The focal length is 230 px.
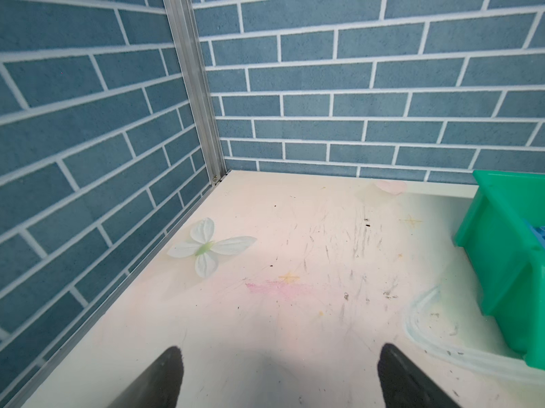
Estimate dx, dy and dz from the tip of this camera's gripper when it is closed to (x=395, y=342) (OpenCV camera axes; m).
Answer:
(0.109, 0.058, 0.104)

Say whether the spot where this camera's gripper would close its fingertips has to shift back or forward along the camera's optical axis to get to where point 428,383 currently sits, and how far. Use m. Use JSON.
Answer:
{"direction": "back", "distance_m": 0.023}

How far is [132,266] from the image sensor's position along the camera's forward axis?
1.166ft

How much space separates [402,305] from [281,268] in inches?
5.30

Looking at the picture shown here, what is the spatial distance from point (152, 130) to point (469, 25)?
479mm

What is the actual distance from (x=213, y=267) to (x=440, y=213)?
0.332 meters

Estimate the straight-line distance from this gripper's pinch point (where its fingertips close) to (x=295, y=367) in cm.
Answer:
12.1

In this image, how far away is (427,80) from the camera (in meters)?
0.365

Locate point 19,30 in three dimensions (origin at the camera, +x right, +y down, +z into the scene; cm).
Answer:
(-23.3, -15.1, 23.4)

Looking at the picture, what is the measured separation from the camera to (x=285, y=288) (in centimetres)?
25.1

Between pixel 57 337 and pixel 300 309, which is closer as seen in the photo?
pixel 300 309

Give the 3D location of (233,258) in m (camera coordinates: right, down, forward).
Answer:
(-0.050, 0.068, 0.297)

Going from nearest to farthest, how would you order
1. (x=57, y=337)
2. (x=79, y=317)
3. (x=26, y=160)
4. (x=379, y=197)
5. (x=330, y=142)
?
1. (x=26, y=160)
2. (x=57, y=337)
3. (x=79, y=317)
4. (x=379, y=197)
5. (x=330, y=142)

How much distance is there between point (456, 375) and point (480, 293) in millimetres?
97

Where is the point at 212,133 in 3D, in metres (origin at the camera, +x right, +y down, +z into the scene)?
(-0.126, -0.136, 0.498)

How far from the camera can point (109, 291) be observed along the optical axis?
1.049ft

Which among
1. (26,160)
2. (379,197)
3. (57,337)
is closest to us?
(26,160)

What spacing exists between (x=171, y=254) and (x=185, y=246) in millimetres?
20

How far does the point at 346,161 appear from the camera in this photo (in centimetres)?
46.7

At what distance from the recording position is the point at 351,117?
423mm

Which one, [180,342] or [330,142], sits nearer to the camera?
[180,342]

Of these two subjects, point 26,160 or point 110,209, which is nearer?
point 26,160

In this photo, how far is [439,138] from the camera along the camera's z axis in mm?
399

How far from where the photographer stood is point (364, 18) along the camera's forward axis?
0.353 m

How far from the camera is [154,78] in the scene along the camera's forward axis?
15.10 inches

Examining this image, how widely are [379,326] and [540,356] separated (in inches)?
4.10

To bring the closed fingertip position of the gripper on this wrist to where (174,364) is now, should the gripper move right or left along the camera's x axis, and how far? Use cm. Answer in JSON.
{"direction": "left", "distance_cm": 3.8}
